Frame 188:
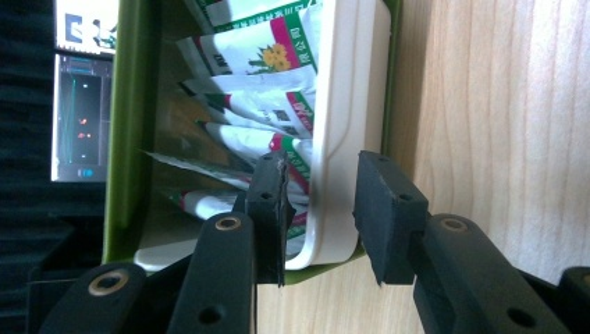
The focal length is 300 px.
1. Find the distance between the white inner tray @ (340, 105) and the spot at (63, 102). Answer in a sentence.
From the white inner tray @ (340, 105) to the spot at (63, 102) it is 173.7 centimetres.
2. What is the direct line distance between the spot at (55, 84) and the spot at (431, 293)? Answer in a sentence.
Measured in 3D, the distance from the spot at (55, 84) to the spot at (431, 293) is 176.0 centimetres.
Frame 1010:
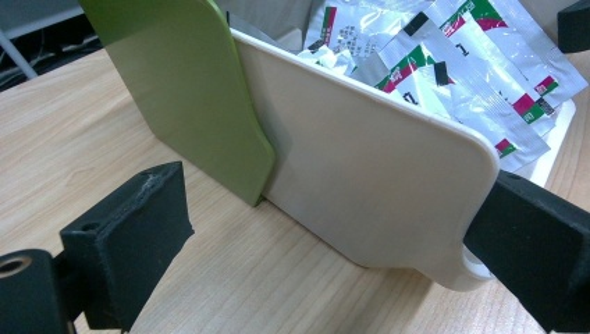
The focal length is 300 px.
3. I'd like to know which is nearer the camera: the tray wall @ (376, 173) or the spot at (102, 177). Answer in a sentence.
Of the two, the tray wall @ (376, 173) and the spot at (102, 177), the one nearest the camera is the tray wall @ (376, 173).
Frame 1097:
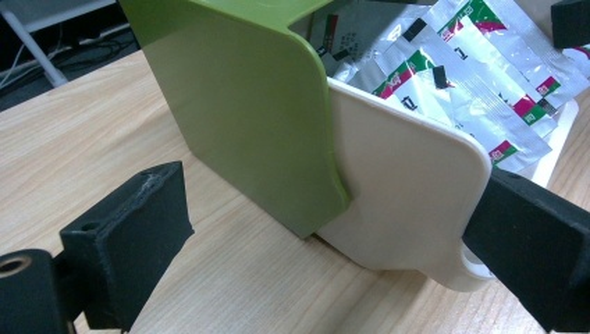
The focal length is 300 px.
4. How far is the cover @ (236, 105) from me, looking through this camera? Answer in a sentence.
Seen from the camera, the cover @ (236, 105) lies at a depth of 13.4 centimetres.
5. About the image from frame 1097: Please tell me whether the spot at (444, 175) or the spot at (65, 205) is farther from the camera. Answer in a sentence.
Looking at the spot at (444, 175) and the spot at (65, 205), the one further back is the spot at (65, 205).
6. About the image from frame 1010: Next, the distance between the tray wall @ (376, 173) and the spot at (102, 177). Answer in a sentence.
A straight line from the tray wall @ (376, 173) to the spot at (102, 177) would be 21.4 centimetres long.
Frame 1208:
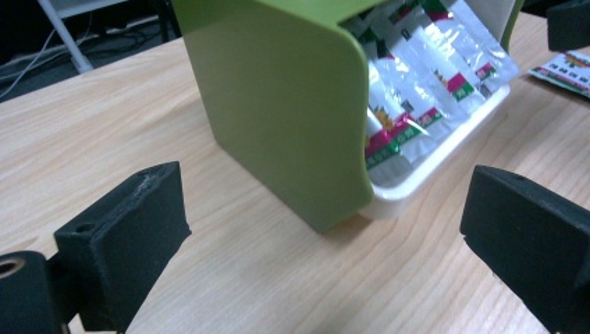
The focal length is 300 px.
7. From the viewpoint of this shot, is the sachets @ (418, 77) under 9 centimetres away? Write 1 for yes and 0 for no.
0
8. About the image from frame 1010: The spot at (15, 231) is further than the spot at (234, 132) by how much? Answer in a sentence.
Depth-wise, the spot at (15, 231) exceeds the spot at (234, 132) by 5.5 centimetres.
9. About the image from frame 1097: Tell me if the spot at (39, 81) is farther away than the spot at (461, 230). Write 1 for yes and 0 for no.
1
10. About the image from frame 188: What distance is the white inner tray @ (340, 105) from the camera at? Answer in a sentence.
From where the picture was taken, the white inner tray @ (340, 105) is about 10.7 centimetres away.
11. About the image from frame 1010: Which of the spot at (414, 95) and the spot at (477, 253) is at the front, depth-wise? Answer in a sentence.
Out of the spot at (414, 95) and the spot at (477, 253), closest to the camera is the spot at (477, 253).
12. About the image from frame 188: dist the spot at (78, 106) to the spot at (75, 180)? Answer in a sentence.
In the real scene, the spot at (78, 106) and the spot at (75, 180) are separated by 44.3 centimetres, point to point.
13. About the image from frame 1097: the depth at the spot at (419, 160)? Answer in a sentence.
The spot at (419, 160) lies at roughly 7.8 centimetres from the camera.
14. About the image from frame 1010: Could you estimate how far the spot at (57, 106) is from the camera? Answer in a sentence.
From where the picture was taken, the spot at (57, 106) is about 29.2 centimetres away.
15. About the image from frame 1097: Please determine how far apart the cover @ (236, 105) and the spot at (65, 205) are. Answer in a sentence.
The cover @ (236, 105) and the spot at (65, 205) sit about 17.1 centimetres from each other.
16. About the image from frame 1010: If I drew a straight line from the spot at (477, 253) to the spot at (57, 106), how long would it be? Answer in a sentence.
The distance separating the spot at (477, 253) and the spot at (57, 106) is roughly 36.1 centimetres.
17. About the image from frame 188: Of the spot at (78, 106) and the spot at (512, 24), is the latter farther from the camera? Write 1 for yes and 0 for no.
0
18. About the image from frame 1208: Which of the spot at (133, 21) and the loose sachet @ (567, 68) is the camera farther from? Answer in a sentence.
Comparing how far the spot at (133, 21) and the loose sachet @ (567, 68) are from the camera, the farther is the spot at (133, 21).
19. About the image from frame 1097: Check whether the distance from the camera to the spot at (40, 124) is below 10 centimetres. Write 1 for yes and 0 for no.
0
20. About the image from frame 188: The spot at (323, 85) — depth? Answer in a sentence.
The spot at (323, 85) sits 10.5 centimetres from the camera.
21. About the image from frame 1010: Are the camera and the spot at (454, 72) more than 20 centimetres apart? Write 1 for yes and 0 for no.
0
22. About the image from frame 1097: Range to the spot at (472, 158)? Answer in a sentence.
The z-distance from the camera to the spot at (472, 158) is 6.8 centimetres.
